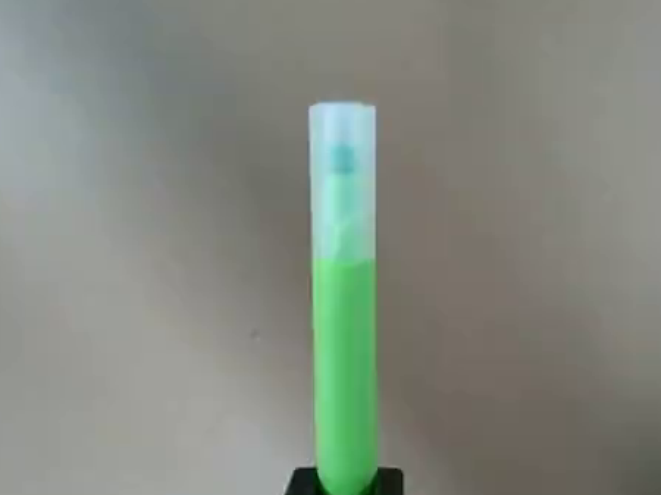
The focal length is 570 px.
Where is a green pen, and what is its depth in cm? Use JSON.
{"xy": [344, 335], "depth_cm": 13.5}
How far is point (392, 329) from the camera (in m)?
0.351
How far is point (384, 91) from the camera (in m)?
0.336
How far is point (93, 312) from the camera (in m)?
0.355
